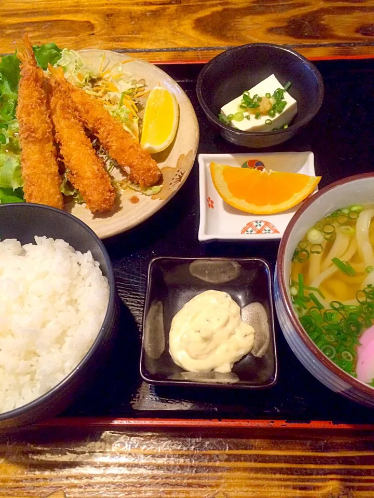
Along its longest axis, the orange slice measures 7.8 cm.
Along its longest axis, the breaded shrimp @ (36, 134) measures 13.7 cm.
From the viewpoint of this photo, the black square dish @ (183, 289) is 35.7 cm away.
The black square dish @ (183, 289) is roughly 9.0 cm across.
